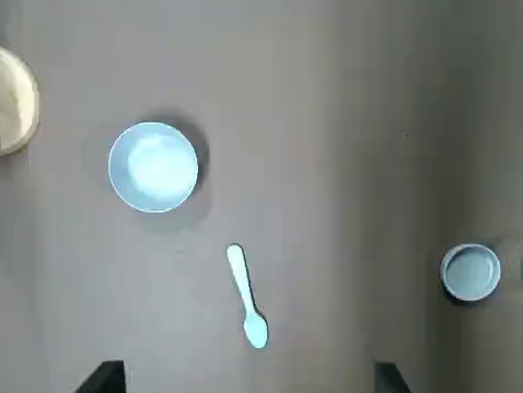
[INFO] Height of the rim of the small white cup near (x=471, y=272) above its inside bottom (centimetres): 1 cm
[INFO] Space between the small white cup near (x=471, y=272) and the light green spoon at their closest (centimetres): 27 cm
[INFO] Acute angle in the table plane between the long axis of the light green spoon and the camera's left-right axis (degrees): 78 degrees
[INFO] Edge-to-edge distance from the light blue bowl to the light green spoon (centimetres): 9 cm
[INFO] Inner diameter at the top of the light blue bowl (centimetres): 11 cm
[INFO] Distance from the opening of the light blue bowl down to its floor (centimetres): 3 cm
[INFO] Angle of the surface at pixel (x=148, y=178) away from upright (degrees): 87 degrees
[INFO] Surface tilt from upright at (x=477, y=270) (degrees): 86 degrees
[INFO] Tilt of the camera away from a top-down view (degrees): 4 degrees
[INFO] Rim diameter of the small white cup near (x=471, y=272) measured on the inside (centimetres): 8 cm
